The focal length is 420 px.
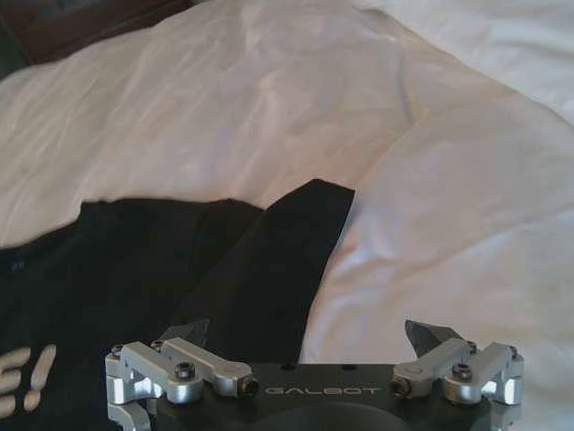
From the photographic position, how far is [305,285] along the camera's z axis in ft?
1.034

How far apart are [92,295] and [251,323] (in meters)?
0.181

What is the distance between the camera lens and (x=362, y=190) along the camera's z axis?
0.368m

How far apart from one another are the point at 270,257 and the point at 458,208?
5.99 inches

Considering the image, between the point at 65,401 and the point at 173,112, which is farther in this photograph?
the point at 173,112

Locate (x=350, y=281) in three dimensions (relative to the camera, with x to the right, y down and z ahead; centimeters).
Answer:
(4.7, 5.0, 31.1)

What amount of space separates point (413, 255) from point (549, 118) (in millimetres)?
204

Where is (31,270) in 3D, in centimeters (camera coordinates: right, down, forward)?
(-27.4, 5.9, 44.0)

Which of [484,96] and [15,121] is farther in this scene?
[15,121]

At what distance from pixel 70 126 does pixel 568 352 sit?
823 mm

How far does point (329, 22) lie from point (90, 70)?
0.671m

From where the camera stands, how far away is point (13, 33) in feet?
8.538

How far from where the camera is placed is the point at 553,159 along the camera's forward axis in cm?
33.9

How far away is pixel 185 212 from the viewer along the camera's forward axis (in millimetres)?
446

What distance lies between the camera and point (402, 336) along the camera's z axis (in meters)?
0.266

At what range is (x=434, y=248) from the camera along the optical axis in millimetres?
306

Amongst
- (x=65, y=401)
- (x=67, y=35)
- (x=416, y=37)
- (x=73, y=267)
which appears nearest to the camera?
(x=65, y=401)

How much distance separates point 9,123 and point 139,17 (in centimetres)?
194.9

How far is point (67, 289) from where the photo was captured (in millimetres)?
400

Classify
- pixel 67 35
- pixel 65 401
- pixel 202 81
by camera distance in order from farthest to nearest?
pixel 67 35, pixel 202 81, pixel 65 401

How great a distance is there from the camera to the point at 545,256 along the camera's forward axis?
0.896 ft

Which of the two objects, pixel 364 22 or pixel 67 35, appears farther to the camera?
pixel 67 35

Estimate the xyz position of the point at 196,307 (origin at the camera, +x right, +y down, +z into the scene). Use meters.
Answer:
(-0.072, 0.073, 0.326)
